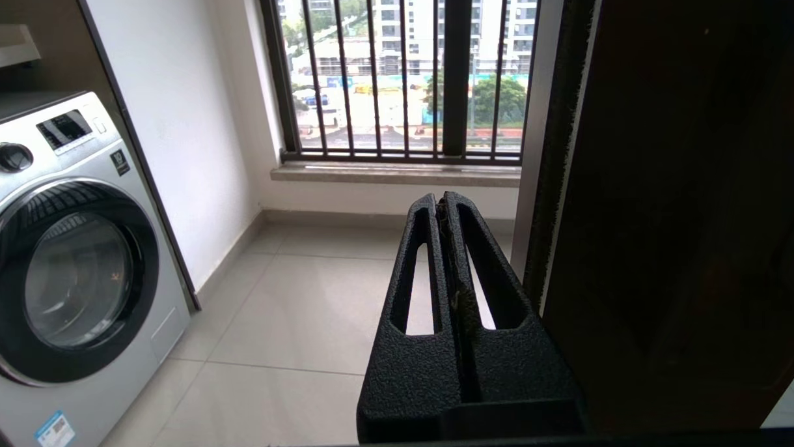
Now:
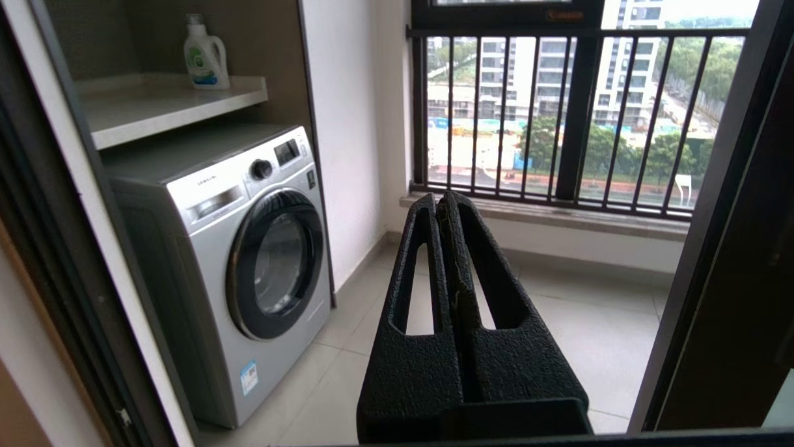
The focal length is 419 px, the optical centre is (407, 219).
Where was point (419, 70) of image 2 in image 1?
[270, 14]
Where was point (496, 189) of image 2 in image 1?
[378, 151]
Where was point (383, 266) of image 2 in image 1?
[262, 251]
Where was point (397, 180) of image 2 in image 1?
[265, 150]
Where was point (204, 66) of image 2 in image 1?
out of view
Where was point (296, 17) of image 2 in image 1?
out of view
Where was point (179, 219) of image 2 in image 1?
out of view
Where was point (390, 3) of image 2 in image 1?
out of view
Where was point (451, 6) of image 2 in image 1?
out of view
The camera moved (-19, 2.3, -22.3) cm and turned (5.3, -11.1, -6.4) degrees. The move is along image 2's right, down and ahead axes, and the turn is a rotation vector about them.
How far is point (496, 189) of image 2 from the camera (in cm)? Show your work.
Same point in image 1: (378, 151)
Lens distortion: small
Corrected for the turn = (378, 151) rotated by (-5.3, 11.1, 6.4) degrees = (465, 192)
Disparity in x = 465 − 496 = -31 px
Pixels from centre = 465 − 407 = 58 px
Depth = (focal length × move right − pixels from centre × move ahead) / disparity = (419 × (-19) − 58 × (-22.3)) / (-31) = (-7961 − (-1293.4)) / (-31) = -6667.6 / (-31) = 215.1 cm
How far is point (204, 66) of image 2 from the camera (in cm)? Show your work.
Same point in image 1: out of view, so can't triangulate
Depth ≈ 153.3 cm
